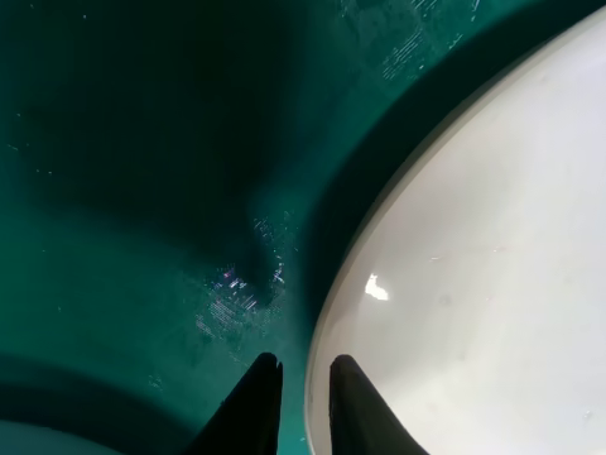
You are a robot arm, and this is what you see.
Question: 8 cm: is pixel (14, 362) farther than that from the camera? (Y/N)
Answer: Y

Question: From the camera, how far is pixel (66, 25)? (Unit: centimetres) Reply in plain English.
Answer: Looking through the camera, pixel (66, 25) is about 7.5 cm away.

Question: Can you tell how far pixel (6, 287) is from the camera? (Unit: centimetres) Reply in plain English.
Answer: The camera sees pixel (6, 287) at a depth of 9.7 cm.

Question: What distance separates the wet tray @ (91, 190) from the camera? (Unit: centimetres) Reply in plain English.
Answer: The wet tray @ (91, 190) lies at roughly 8.9 cm from the camera.

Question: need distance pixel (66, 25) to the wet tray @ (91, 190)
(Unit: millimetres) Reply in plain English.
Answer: The 3D distance between pixel (66, 25) and the wet tray @ (91, 190) comes to 32 mm.

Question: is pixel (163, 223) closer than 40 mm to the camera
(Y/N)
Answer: N

